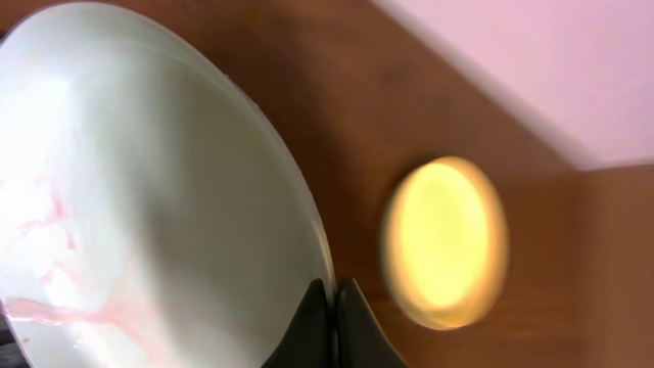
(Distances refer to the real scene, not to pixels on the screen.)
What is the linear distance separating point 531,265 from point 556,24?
0.355 m

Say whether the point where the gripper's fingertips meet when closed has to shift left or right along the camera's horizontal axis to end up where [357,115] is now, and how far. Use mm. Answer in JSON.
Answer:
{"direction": "right", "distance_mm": 36}

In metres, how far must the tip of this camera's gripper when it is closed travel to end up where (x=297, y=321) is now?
0.027

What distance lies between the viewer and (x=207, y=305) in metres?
0.130

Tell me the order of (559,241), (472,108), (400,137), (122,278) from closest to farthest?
(122,278) < (400,137) < (472,108) < (559,241)

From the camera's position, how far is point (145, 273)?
0.443ft

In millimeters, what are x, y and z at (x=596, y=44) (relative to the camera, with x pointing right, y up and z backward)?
(313, 159, -378)

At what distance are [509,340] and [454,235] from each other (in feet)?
0.627

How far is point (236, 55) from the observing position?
295 mm

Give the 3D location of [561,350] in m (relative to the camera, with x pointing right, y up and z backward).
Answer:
(0.394, -0.278, -0.544)

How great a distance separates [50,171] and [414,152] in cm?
35.4

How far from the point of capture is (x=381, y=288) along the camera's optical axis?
1.152ft

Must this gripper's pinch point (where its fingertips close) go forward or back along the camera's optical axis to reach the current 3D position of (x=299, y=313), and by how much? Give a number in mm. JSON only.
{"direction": "back", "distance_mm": 23}

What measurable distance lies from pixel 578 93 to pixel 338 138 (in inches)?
14.64

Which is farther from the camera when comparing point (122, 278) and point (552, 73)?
point (552, 73)

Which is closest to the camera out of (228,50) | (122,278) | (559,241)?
(122,278)

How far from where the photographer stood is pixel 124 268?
13.6 cm

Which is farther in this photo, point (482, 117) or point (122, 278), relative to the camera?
point (482, 117)

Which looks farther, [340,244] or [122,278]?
[340,244]

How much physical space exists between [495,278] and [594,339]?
32.3cm

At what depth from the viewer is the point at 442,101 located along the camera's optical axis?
0.449 m

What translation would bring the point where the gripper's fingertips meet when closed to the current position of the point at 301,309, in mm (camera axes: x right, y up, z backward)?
(-5, 6, 20)

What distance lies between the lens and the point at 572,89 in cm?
45.7

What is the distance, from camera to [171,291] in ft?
0.439

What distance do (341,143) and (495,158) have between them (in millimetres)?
288

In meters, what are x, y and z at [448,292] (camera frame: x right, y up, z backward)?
(0.150, -0.134, -0.400)

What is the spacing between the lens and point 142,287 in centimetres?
13.6
